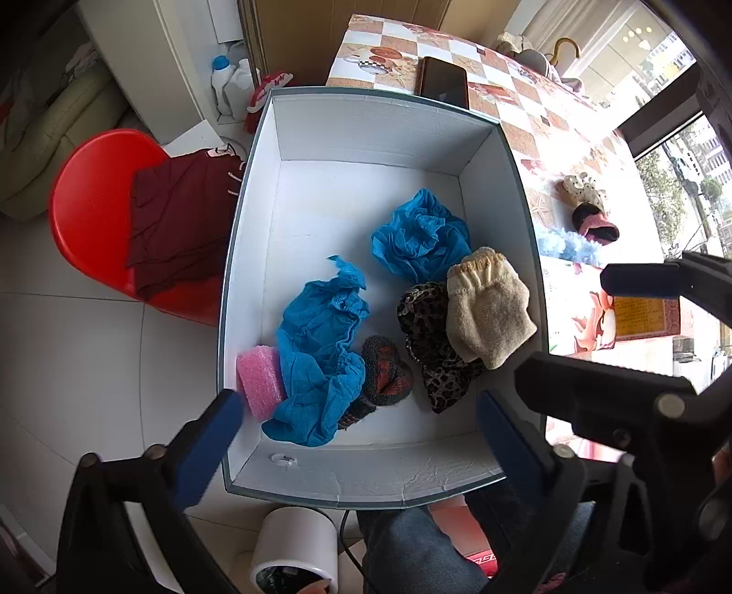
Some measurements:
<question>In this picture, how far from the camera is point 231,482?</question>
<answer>13 cm from the camera.</answer>
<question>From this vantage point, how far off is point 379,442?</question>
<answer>23 cm.</answer>
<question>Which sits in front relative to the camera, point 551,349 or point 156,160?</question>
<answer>Point 551,349 sits closer.</answer>
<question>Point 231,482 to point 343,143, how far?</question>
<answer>Estimated: 29 cm.</answer>
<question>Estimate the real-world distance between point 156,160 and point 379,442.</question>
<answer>It comes to 67 cm.</answer>
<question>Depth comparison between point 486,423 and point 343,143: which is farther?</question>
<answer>The farther one is point 343,143.</answer>
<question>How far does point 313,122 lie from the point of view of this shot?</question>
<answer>Close to 21 cm.</answer>
